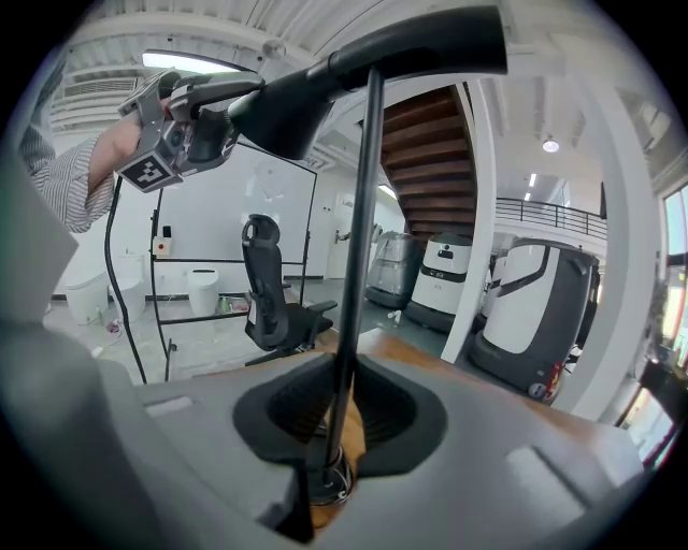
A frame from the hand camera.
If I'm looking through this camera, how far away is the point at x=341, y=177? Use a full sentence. Relative to the camera, the point at x=341, y=177 sits at a depth of 336.8 centimetres.
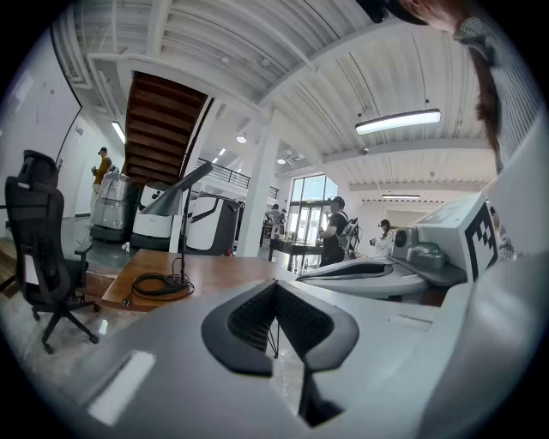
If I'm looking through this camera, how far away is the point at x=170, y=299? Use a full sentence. Relative to the camera, the point at x=170, y=299 sits at a depth of 33.7 centimetres.
